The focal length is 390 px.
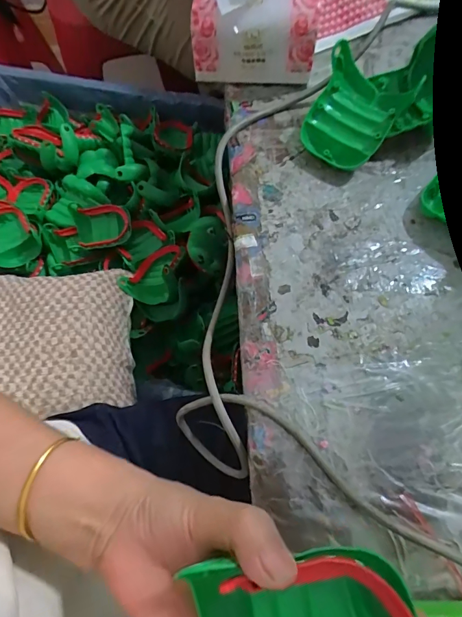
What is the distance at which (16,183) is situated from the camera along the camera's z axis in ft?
2.350

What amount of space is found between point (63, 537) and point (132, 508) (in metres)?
0.043

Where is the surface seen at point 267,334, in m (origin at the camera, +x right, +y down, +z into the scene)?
(0.032, 0.023, 0.338)

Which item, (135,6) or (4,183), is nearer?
(135,6)

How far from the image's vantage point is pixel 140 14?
2.102ft

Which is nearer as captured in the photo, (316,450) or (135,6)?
(316,450)

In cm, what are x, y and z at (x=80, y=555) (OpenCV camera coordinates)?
(-8.5, 14.0, 22.1)

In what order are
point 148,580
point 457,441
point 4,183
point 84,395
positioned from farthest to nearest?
point 4,183
point 84,395
point 457,441
point 148,580

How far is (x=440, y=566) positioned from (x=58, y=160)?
786mm

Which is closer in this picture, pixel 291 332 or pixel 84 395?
pixel 291 332

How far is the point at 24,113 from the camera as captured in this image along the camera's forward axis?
0.821 m

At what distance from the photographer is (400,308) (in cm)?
34.1

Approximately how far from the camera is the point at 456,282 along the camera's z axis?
0.350 meters

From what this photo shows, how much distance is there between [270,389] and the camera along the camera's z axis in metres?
0.321

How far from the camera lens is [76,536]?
220 mm

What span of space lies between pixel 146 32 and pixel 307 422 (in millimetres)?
690

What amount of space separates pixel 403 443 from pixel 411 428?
1.3 centimetres

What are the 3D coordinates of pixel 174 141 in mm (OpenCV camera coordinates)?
(-109, -324, 758)

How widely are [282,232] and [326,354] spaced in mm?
122

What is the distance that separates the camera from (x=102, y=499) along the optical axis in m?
0.228

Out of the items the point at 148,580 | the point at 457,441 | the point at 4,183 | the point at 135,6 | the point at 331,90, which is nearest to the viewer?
the point at 148,580

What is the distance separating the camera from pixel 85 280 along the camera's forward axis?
0.543 meters

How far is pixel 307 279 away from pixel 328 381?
93 millimetres
